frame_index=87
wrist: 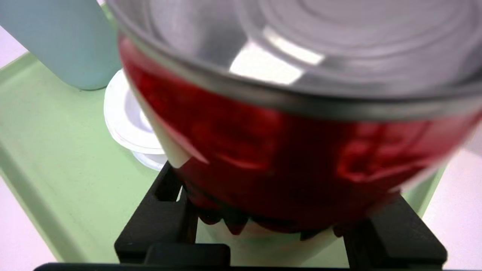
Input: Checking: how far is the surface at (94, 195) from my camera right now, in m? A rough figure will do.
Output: 0.18
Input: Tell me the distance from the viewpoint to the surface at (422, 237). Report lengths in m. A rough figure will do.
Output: 0.07
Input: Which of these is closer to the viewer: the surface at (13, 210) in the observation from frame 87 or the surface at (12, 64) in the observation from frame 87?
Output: surface at (13, 210) in the observation from frame 87
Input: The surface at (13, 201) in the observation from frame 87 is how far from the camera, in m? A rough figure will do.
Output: 0.19
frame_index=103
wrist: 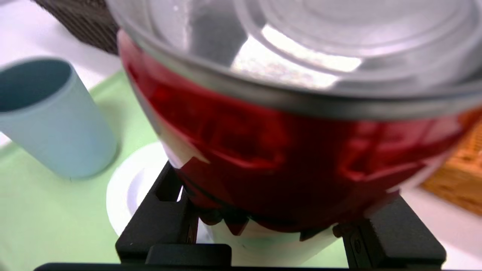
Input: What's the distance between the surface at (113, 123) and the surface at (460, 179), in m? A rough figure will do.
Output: 0.37
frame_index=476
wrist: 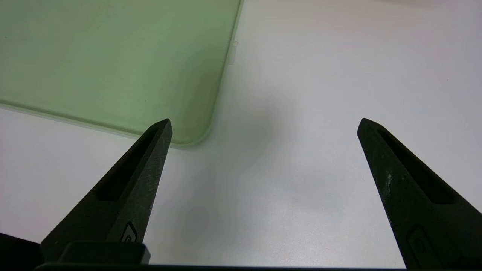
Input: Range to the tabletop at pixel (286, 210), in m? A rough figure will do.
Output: 0.27
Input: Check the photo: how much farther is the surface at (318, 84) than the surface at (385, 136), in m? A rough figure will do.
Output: 0.19
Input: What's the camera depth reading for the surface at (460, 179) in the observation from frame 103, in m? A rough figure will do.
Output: 0.20
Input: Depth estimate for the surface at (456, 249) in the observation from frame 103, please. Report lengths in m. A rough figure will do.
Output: 0.22
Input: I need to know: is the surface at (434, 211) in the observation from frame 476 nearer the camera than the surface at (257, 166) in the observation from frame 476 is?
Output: yes
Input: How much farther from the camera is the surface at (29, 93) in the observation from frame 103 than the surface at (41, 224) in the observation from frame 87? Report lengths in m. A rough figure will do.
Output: 0.05
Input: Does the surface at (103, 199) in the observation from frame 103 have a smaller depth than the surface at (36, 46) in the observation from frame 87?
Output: no
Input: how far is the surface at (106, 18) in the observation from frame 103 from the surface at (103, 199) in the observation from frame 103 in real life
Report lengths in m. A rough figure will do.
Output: 0.21
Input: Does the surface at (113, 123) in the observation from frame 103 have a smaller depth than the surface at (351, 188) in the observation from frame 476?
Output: no
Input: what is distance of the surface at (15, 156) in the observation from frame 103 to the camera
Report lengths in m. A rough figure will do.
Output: 0.28
